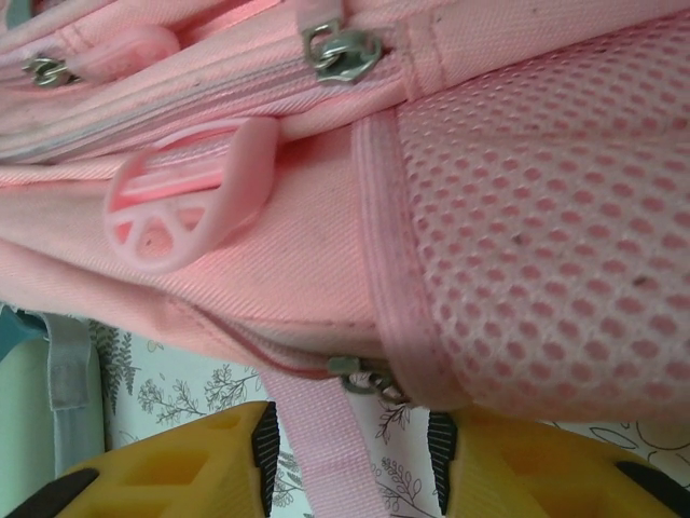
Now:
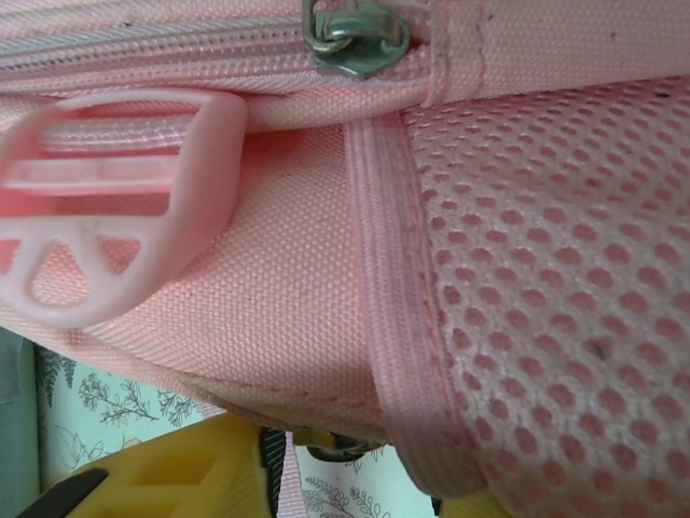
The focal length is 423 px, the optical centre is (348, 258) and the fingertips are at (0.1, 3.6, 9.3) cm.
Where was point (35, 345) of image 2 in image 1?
[101, 358]
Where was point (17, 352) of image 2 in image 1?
[86, 365]
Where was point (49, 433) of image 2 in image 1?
[113, 438]
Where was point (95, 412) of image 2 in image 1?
[152, 415]
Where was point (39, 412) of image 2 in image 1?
[105, 420]
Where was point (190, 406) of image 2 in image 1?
[233, 398]
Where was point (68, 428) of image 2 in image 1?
[129, 432]
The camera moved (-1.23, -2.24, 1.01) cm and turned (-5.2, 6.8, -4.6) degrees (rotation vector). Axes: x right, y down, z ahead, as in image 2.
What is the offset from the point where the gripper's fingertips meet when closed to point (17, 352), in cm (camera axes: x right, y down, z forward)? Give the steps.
In image 1: (86, 365)
Lens distortion: small
Without the rotation = (86, 365) rotated by (5.2, -6.8, 4.6) degrees = (9, 308)
Disparity in y = 308 - 352 = -44 px
Pixels from centre = 308 - 258 = 50 px
Depth = (focal length * move down - pixels from centre * move ahead) / disparity = (423 * (-2.24) - 50 * 1.01) / (-44) = (-947.52 - 50.5) / (-44) = -998.02 / (-44) = 22.7 cm
Right of the camera ≈ -18.0 cm
Down from the camera ≈ 5.1 cm
Offset = (right, down, depth) - fingertips = (-18.0, 5.1, 22.7) - (0.1, 3.6, 9.3) = (-18.1, 1.5, 13.4) cm
Between the fingers? no
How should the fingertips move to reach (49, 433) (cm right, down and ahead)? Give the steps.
In image 1: (113, 438)
Lens distortion: small
Without the rotation = (113, 438) rotated by (5.2, -6.8, 4.6) degrees = (39, 384)
Disparity in y = 384 - 433 = -49 px
Pixels from centre = 384 - 258 = 126 px
Depth = (focal length * move down - pixels from centre * move ahead) / disparity = (423 * (-2.24) - 126 * 1.01) / (-49) = (-947.52 - 127.26) / (-49) = -1074.78 / (-49) = 21.9 cm
Right of the camera ≈ -15.7 cm
Down from the camera ≈ 9.2 cm
Offset = (right, down, depth) - fingertips = (-15.7, 9.2, 21.9) - (0.1, 3.6, 9.3) = (-15.8, 5.6, 12.6) cm
Between the fingers? no
